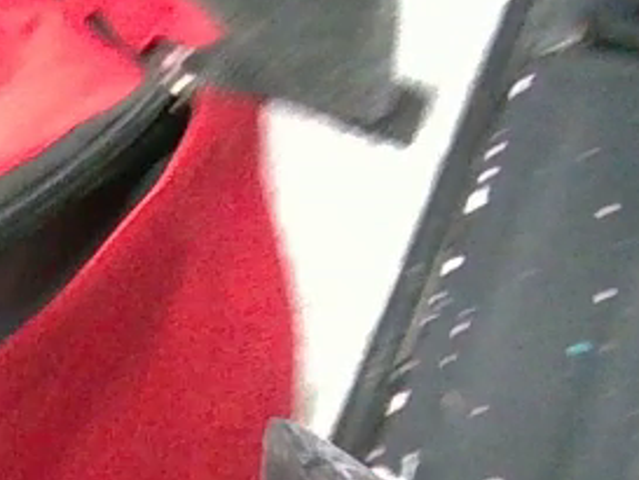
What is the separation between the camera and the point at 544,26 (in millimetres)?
318

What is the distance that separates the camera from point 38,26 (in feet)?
0.922

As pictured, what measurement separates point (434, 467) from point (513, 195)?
7.9 centimetres

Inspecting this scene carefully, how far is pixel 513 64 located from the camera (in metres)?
0.313

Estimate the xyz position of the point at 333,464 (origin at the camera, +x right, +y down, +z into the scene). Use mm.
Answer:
(1, 27, 123)

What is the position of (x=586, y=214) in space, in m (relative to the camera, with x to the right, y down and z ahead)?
(0.066, -0.006, 0.290)

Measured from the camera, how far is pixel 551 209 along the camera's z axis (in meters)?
0.291

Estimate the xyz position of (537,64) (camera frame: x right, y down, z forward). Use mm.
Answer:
(58, -48, 312)

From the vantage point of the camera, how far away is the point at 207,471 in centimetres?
23.8

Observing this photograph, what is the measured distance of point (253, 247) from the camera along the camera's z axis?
26.1 cm

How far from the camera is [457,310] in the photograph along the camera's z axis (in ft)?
0.911

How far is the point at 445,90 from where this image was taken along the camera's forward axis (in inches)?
12.15

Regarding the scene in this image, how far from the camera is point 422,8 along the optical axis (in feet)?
1.055
